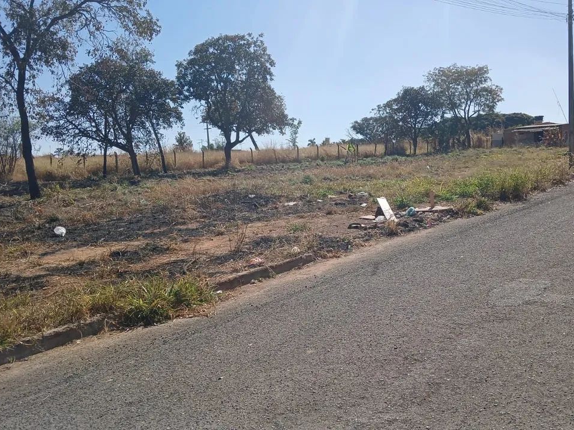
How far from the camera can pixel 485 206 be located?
12220 mm

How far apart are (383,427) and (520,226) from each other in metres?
7.25

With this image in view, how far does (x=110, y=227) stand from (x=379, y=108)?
160ft

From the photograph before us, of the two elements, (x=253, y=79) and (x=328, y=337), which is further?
(x=253, y=79)

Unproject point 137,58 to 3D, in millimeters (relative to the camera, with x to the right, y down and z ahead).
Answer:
(-8408, -8876, 30818)

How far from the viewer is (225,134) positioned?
41642 millimetres

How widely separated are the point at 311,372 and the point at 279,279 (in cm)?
315

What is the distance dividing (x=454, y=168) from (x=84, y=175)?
2070cm

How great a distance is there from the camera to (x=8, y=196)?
67.1ft

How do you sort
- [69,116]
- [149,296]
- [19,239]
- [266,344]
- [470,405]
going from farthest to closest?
[69,116], [19,239], [149,296], [266,344], [470,405]

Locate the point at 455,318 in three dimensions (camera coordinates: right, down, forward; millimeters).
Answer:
(1559, 961, 4881)

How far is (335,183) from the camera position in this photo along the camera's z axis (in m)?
19.8

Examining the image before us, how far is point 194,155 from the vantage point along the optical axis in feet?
133

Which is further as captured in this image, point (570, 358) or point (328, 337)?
point (328, 337)

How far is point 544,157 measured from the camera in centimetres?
2703

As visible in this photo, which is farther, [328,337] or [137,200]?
[137,200]

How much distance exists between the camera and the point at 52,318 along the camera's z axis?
5.54 metres

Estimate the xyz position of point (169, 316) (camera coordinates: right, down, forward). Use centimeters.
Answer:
(-123, 107, 571)

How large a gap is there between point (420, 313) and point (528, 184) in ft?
35.2

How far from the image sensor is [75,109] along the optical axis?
97.7 feet

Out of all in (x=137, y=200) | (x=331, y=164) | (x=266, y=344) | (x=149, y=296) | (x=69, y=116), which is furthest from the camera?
(x=331, y=164)

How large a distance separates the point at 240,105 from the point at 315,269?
1387 inches

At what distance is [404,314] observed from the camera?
5139 mm
